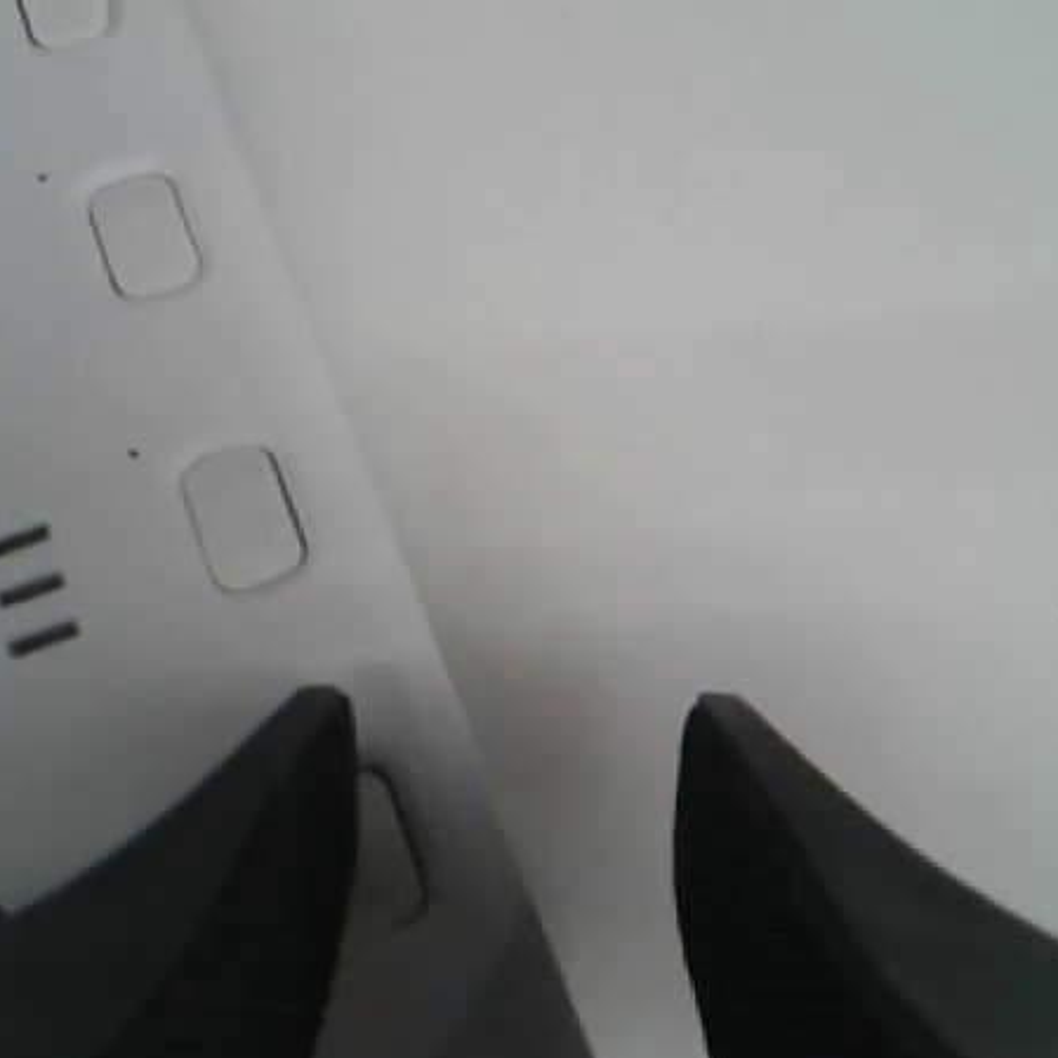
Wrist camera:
- Width of the switch seen at (246, 519) please.
- 11 millimetres
- What's the biggest dimension of the switch seen at (246, 519)?
- 17 millimetres
- Depth to the switch seen at (246, 519), please.
(A) 134 millimetres (B) 87 millimetres
- A
- how far away is the switch seen at (246, 519) from the strip seen at (50, 637)
(A) 54 millimetres (B) 11 millimetres (C) 25 millimetres
- C
